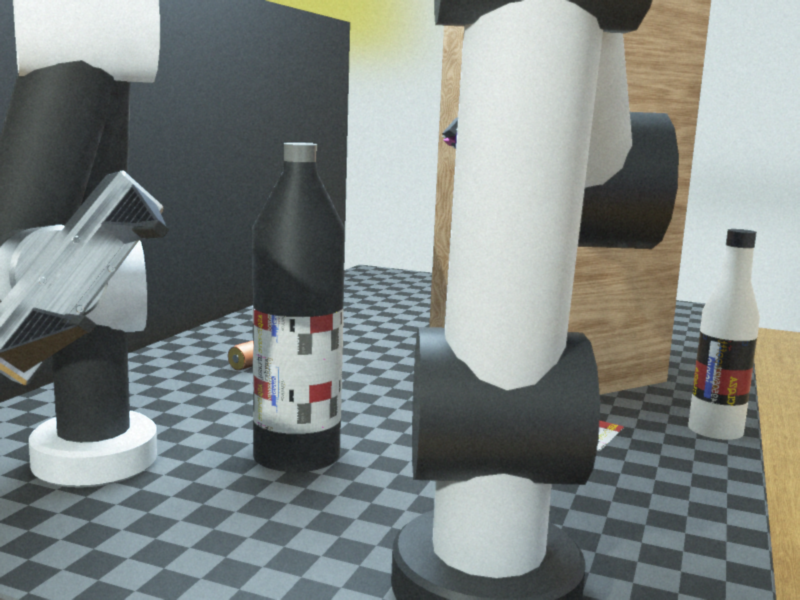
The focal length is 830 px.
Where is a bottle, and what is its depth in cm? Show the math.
Pixel: (298, 320)
Edge pixels: (298, 143), (298, 471)
Size in the image = 471 - 143 = 328 px
Physical size ≈ 31.2 cm
Depth = focal length · physical size / size in the image = 830 · 31.2 / 328 = 79.0 cm
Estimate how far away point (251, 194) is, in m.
1.48
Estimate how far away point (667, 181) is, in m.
0.60
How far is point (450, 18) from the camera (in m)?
0.48
